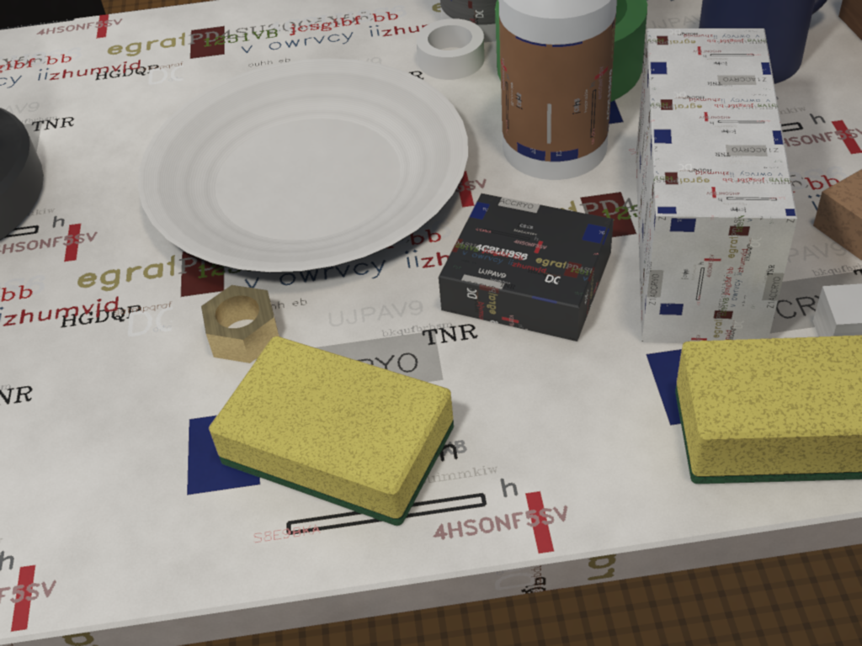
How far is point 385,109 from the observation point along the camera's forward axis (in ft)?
2.455

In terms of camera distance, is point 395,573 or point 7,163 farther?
point 7,163

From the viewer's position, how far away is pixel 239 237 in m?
0.676

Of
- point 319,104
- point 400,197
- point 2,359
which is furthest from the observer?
point 319,104

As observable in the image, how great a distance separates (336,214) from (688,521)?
0.962 ft

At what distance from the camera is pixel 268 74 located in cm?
76.9

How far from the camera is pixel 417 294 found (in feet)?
2.110

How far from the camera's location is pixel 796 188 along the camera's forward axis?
0.682 m

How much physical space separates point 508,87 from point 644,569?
30.3cm

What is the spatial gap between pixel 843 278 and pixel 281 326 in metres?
0.324

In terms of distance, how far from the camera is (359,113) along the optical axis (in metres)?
0.753

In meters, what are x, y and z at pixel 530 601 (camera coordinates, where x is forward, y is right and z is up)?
(1.401, 0.127, -0.356)

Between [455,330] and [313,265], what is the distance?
9.1 cm

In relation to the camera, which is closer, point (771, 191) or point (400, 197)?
point (771, 191)

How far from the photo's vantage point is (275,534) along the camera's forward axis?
0.540 meters

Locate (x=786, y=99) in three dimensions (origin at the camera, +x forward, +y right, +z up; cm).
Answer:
(74.2, 24.0, 15.1)

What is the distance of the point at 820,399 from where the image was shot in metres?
0.522
